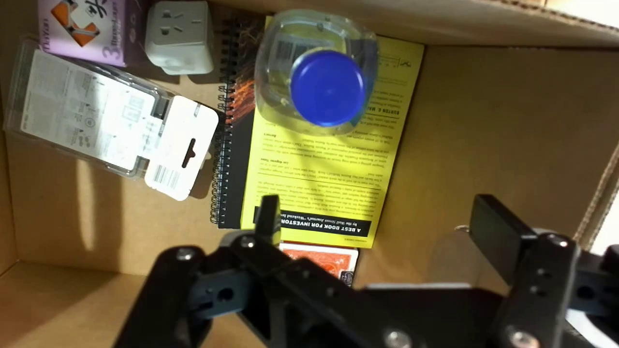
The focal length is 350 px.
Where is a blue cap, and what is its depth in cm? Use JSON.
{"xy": [328, 89], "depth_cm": 13.8}
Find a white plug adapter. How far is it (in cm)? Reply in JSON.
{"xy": [179, 36], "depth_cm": 28.2}
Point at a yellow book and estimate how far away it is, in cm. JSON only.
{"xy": [319, 183], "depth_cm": 34.9}
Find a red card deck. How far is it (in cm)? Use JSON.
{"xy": [324, 256], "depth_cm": 40.8}
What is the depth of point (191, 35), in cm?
28.3
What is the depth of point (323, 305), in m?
0.081
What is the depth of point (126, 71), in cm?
33.1
